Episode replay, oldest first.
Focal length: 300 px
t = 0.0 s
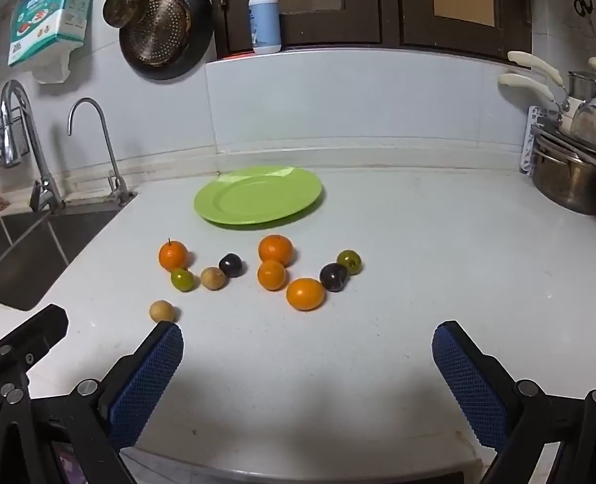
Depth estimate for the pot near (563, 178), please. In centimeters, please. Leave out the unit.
40.4
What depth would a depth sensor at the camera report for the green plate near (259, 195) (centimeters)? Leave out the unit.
52.2
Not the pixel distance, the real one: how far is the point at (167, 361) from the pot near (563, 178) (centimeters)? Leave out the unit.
65.2
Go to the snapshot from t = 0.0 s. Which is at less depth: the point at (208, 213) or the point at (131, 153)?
point at (208, 213)
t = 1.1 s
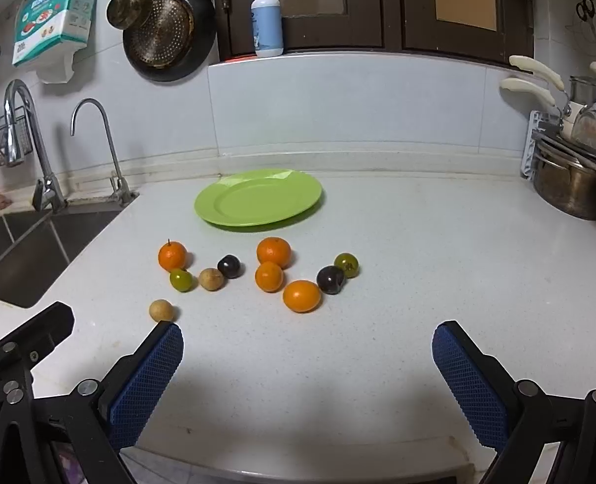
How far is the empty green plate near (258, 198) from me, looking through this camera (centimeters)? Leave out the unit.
52.7
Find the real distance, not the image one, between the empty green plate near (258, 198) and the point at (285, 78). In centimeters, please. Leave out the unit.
24.9
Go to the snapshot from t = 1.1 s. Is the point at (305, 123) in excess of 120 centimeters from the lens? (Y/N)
N
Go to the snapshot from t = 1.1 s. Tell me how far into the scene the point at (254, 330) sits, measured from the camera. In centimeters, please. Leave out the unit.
28.8
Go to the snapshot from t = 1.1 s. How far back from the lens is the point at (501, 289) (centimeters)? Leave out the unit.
29.7
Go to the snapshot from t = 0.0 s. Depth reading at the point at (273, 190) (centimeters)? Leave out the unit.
53.9
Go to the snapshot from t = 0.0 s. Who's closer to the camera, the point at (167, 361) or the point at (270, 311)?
point at (167, 361)
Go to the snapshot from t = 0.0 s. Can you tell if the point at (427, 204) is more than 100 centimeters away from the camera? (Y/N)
N
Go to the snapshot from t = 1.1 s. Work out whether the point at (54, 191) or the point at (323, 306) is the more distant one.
point at (54, 191)
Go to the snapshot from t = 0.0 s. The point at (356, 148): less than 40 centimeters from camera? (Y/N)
N
